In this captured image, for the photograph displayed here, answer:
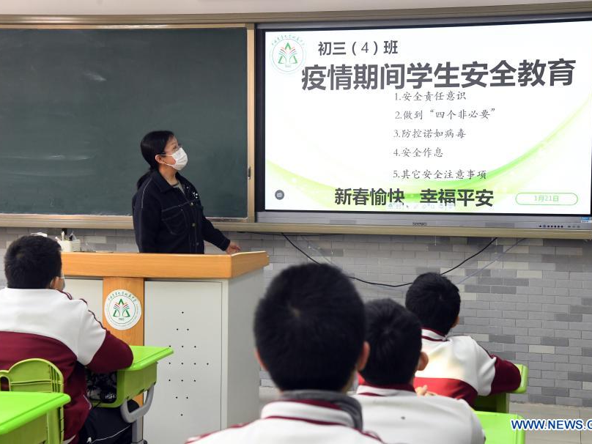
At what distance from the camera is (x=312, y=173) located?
4.37 metres

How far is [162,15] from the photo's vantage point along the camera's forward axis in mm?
4469

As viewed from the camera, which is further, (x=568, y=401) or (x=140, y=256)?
(x=568, y=401)

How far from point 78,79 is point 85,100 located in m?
0.15

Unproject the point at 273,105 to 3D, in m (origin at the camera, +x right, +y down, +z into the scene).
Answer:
(-0.15, -0.77, 4.40)

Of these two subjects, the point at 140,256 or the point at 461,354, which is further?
the point at 140,256

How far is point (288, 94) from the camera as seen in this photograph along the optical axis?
4375 millimetres

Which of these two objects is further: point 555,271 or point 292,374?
point 555,271

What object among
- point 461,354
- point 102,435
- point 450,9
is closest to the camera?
point 461,354

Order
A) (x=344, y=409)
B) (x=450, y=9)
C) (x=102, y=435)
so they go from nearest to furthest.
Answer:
(x=344, y=409), (x=102, y=435), (x=450, y=9)

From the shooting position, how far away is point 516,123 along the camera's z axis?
4.08 m

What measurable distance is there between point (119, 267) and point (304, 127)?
70.4 inches

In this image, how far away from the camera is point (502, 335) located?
4.25m

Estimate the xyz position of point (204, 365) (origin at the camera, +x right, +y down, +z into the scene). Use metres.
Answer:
(-0.41, 0.64, 2.99)

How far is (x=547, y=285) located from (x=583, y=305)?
243mm

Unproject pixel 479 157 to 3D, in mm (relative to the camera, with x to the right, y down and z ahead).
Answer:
(1140, -403, 4144)

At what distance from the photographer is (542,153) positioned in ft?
13.2

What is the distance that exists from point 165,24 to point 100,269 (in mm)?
2102

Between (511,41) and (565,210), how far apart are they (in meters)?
1.08

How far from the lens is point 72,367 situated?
216cm

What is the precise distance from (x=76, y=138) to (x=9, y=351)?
281 centimetres

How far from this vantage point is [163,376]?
3.02 meters

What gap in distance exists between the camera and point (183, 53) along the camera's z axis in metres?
4.49
